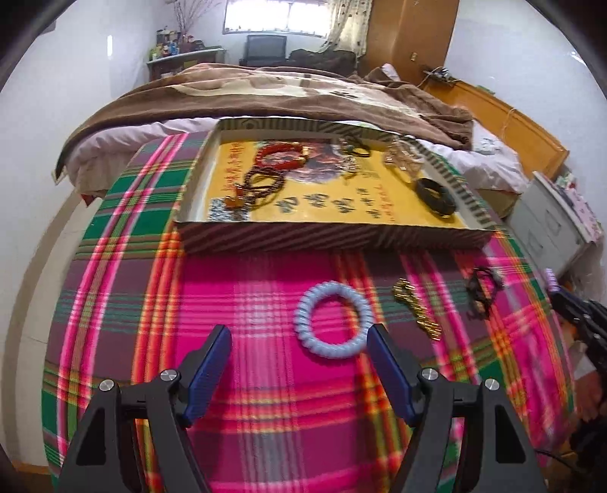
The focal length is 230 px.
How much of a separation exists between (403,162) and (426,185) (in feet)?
0.148

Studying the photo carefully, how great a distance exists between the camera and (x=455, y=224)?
24.2 cm

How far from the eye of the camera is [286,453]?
0.096 meters

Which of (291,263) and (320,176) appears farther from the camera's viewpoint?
(320,176)

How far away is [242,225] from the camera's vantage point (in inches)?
5.88

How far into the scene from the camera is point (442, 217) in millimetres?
244

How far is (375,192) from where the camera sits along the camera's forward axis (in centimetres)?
24.5

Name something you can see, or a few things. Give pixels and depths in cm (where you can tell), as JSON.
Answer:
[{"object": "striped box tray", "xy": [334, 236], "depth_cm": 17.0}, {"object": "gold chain", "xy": [415, 312]}, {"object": "pale blue coil bracelet", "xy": [331, 321]}, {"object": "red bead bracelet", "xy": [280, 155]}]

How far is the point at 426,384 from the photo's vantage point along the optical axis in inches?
2.66

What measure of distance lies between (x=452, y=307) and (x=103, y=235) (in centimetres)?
33.3

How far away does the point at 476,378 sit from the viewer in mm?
129

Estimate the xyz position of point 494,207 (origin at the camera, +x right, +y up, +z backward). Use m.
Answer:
(0.853, 0.255, -0.741)

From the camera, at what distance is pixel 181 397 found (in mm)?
64

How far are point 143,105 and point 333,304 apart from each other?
755 millimetres

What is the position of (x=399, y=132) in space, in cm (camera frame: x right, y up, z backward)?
(32.0, 43.0, -61.8)

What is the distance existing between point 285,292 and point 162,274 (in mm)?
95

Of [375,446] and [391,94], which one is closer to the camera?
[375,446]

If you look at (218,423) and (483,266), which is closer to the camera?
(218,423)
